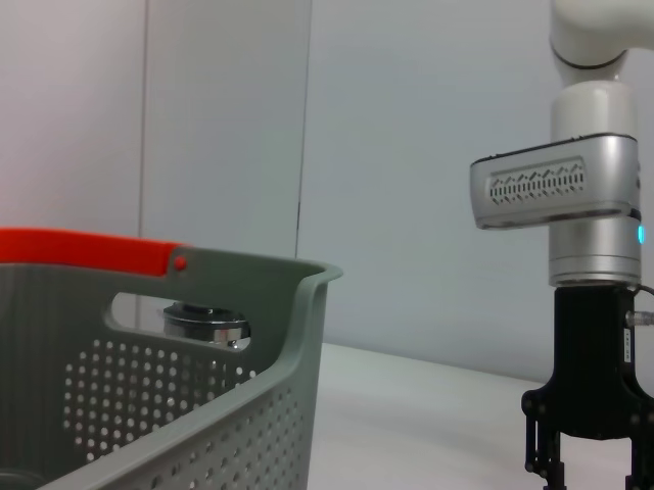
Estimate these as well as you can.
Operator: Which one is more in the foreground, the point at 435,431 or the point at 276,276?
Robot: The point at 276,276
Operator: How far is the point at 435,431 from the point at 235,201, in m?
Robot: 0.356 m
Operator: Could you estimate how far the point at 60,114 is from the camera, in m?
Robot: 0.497 m
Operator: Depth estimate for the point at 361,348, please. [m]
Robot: 0.936 m
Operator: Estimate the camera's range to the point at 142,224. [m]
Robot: 0.603 m
